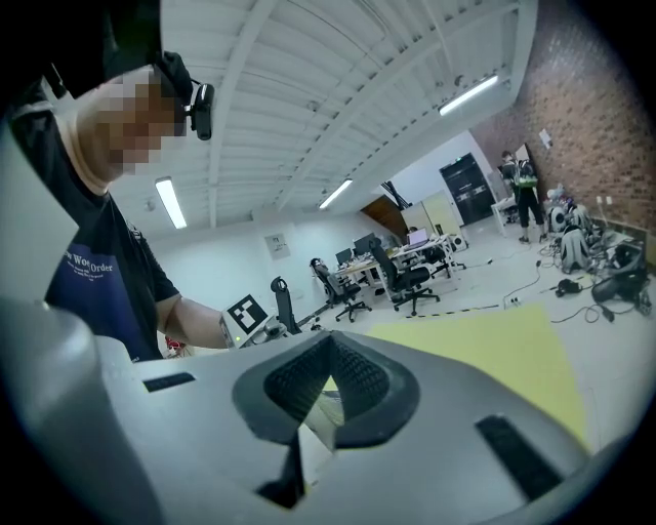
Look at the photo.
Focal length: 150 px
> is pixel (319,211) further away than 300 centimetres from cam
yes
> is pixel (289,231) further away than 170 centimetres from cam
yes
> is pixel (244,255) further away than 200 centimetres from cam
yes
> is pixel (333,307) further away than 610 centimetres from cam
no
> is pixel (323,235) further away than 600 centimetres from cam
no
